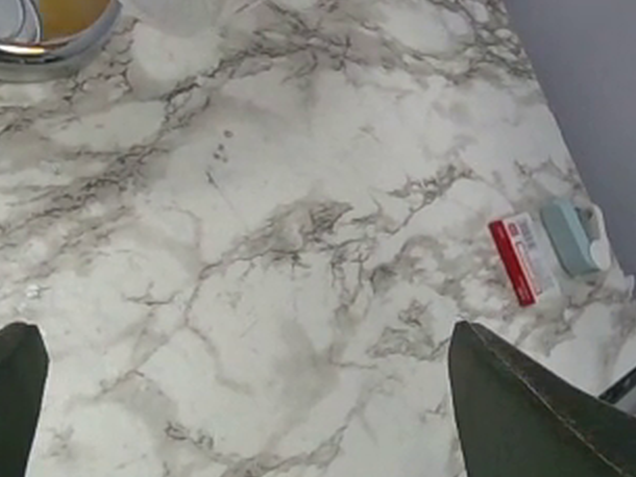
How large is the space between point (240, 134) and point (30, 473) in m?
0.24

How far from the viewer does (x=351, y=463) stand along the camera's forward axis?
485 millimetres

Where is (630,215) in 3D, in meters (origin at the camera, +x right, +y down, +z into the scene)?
(0.294, -0.021, 0.780)

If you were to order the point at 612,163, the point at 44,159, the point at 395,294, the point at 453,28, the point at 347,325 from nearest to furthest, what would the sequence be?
the point at 44,159 → the point at 347,325 → the point at 395,294 → the point at 453,28 → the point at 612,163

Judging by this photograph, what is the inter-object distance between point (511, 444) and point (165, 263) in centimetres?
35.3

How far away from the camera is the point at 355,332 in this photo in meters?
0.52

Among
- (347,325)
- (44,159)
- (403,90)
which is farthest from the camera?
(403,90)

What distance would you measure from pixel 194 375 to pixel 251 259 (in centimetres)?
8.3

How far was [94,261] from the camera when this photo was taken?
420 mm

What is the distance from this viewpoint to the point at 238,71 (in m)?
0.53

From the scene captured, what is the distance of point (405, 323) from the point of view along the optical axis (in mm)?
551

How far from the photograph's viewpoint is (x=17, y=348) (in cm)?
13.2

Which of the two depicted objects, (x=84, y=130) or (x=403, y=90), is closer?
(x=84, y=130)

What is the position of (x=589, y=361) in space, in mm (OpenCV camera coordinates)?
(219, 100, 672)

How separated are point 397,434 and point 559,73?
43.1 cm

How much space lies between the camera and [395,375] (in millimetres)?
530

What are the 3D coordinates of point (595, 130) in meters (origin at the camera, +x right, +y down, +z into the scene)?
(0.260, -0.102, 0.780)

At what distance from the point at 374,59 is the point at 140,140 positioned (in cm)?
22.6

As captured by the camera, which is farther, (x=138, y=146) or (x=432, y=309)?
(x=432, y=309)

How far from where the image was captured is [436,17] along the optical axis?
69.0cm

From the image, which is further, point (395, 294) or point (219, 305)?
point (395, 294)

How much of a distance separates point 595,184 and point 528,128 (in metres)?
0.12

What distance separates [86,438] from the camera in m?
0.39
